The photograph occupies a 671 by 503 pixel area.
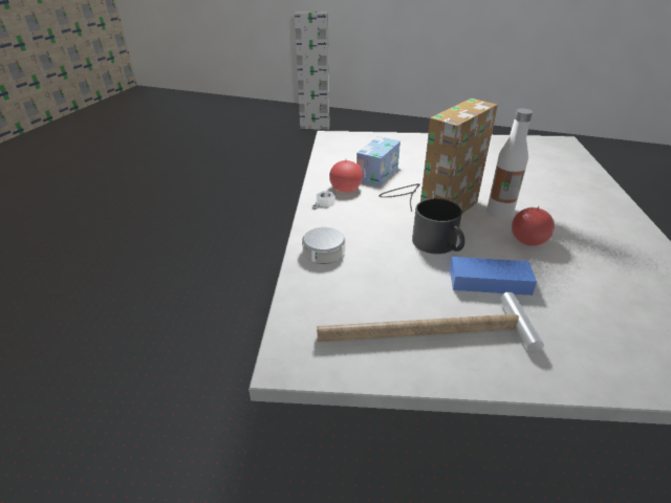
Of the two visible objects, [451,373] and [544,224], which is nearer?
[451,373]

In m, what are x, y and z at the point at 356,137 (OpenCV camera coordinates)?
(0.065, -0.346, 1.383)

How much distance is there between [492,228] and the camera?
38.38 inches

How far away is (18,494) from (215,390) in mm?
628

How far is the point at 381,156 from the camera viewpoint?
1087mm

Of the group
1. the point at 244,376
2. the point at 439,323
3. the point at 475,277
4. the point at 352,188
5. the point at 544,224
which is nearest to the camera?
the point at 439,323

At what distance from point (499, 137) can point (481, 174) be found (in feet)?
1.437

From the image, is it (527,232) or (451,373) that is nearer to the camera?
(451,373)

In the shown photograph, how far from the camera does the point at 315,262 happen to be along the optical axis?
34.45 inches

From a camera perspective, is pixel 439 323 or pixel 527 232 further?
pixel 527 232

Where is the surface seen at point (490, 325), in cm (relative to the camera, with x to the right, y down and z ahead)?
(24.3, 11.6, 71.7)

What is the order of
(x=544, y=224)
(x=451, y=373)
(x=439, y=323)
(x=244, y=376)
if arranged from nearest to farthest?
(x=451, y=373)
(x=439, y=323)
(x=544, y=224)
(x=244, y=376)

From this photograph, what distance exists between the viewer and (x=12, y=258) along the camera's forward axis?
7.559 ft

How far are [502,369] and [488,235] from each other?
14.16 inches

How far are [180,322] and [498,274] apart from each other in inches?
58.92

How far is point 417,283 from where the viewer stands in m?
0.830

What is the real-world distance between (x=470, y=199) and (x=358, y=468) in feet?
2.998

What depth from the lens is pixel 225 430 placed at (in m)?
1.524

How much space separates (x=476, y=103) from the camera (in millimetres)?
937

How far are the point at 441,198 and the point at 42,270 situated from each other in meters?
2.099

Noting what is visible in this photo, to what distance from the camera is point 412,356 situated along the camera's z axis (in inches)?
27.22

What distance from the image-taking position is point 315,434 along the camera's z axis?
4.955 ft

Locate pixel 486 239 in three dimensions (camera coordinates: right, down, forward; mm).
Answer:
(314, -25, 943)
